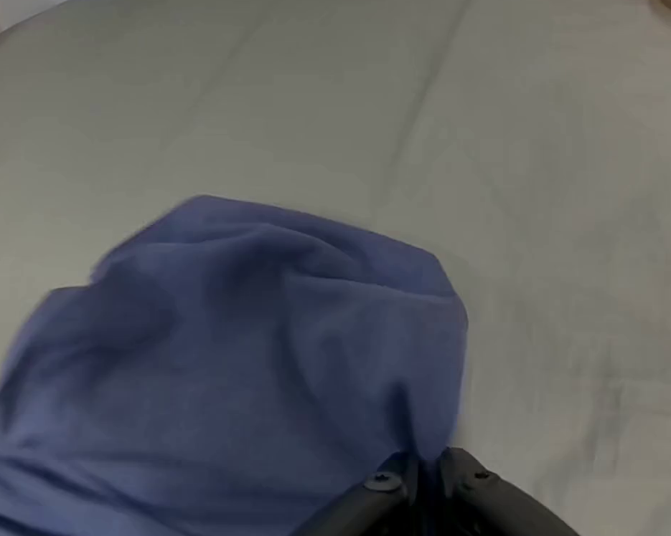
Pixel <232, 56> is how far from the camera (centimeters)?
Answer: 29.4 centimeters
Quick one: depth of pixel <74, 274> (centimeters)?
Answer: 18.6 centimeters
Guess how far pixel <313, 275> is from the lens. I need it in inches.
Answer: 6.1 inches
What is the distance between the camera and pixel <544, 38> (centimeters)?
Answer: 28.4 centimeters
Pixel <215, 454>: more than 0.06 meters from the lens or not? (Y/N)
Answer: Y
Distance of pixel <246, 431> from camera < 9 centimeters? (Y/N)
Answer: N
